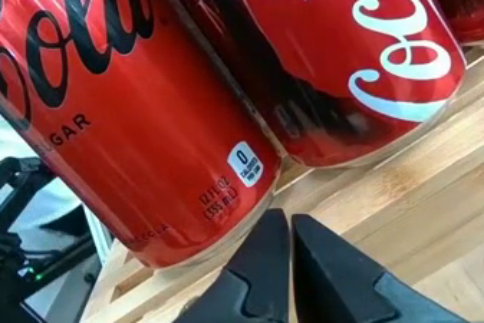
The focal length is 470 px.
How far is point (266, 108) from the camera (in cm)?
14.5
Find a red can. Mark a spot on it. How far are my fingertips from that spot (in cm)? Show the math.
Where the fingertips would meet: at (299, 227), depth: about 10.9 cm
Red can: at (52, 22), depth: about 12.3 cm
Ahead = object depth - fingertip depth = 12.3 - 10.9 = 1.4 cm
Right of the fingertips: about -6.4 cm
Down from the fingertips: about -5.2 cm
Distance = sqrt(ahead^2 + right^2 + down^2) = sqrt(1.4^2 + (-6.4)^2 + (-5.2)^2) = 8.4 cm
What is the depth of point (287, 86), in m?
0.13
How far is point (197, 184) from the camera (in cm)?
14.4
